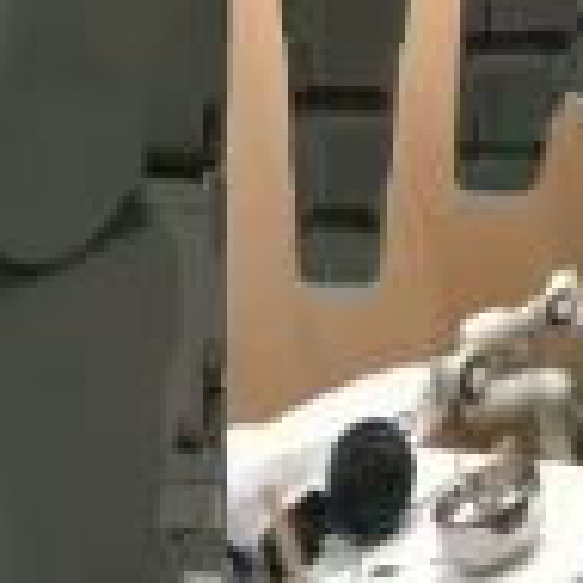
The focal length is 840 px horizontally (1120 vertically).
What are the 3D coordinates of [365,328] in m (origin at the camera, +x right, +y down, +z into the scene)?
(0.238, 0.095, 2.751)

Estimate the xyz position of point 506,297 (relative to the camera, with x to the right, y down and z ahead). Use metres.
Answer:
(0.751, 0.021, 2.967)

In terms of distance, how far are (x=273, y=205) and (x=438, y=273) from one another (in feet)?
1.981

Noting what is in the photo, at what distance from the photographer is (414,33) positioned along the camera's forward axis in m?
2.891

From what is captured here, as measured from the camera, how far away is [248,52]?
2.693 meters

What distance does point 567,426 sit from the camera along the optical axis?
270.9 centimetres

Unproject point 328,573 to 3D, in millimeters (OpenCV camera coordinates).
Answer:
(42, 247, 955)

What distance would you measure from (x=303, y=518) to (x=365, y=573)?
0.506 ft

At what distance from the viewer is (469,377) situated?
265.3cm

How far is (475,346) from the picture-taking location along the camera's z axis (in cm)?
271.3

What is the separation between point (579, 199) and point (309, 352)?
45.76 inches

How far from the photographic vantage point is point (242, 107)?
267.2 cm

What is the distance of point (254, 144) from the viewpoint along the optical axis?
2675 mm

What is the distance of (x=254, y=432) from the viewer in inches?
43.44

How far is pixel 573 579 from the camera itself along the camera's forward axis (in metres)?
0.701

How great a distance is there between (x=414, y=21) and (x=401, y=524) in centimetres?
211.1
